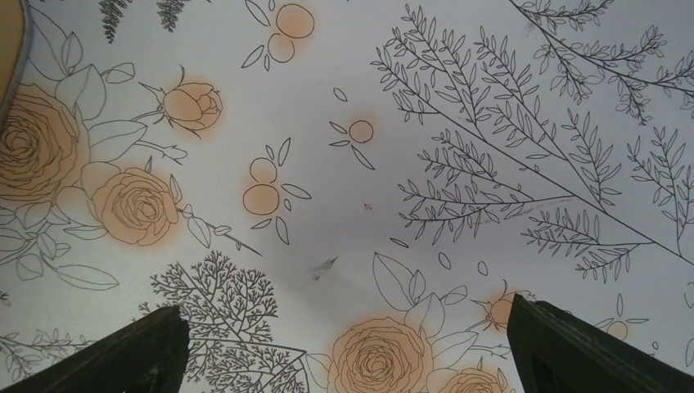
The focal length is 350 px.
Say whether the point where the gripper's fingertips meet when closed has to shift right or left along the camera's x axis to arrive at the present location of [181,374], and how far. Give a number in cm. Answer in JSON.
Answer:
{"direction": "left", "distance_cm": 4.7}

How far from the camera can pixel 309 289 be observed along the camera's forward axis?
0.13 meters

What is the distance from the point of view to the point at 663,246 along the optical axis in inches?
5.47

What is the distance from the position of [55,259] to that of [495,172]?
0.16 meters

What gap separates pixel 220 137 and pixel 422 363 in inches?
4.46

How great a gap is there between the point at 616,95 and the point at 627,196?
0.127 ft

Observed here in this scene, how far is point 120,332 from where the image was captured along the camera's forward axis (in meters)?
0.08

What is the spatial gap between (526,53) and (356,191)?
0.08 meters

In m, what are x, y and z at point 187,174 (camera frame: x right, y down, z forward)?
(-0.056, -0.009, 0.121)

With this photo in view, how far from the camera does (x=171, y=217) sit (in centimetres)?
12.2

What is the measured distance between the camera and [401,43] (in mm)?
122

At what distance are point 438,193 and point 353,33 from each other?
64mm

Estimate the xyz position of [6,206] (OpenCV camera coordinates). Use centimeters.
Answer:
(-11.5, 0.2, 11.7)

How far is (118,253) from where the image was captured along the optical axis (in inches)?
4.80

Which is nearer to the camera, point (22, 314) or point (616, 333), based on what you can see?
point (22, 314)

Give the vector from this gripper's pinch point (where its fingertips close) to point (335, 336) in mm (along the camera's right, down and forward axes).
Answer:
(-7, 17, 37)

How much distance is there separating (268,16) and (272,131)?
38mm

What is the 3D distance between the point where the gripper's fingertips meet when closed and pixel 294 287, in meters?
0.04

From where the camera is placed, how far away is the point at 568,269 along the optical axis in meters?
0.14

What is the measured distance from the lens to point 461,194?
0.425ft

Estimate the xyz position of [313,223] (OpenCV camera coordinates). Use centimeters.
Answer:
(-1.2, 0.8, 12.6)

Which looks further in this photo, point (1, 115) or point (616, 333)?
point (616, 333)

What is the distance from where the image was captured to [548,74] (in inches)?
5.00

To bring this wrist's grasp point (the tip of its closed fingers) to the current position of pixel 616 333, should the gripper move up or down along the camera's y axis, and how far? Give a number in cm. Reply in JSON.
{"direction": "down", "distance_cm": 2.1}
